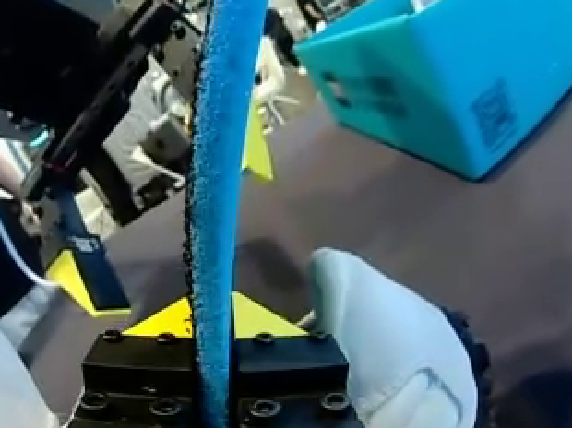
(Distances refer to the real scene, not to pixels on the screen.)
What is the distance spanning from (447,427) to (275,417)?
65 millimetres

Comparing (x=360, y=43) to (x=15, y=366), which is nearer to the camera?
(x=15, y=366)

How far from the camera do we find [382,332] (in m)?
0.10

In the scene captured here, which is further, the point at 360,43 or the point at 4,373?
the point at 360,43

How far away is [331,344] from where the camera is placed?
94 millimetres

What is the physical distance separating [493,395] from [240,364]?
144mm

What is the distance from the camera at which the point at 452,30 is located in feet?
0.79

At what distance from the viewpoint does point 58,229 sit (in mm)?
167

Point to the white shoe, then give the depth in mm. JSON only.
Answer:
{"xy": [395, 366], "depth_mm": 96}

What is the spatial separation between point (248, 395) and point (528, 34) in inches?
13.12

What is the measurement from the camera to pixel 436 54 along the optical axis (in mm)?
245

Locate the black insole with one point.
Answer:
(240, 71)

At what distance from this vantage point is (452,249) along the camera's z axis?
9.97 inches

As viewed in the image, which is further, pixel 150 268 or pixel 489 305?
pixel 150 268

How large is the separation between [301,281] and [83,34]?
251 mm

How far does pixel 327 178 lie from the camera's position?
47.1cm

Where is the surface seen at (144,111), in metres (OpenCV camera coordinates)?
(-1.162, -0.839, 2.986)

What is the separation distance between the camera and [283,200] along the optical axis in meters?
0.49

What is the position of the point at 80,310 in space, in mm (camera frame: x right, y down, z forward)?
(-312, 164, 537)
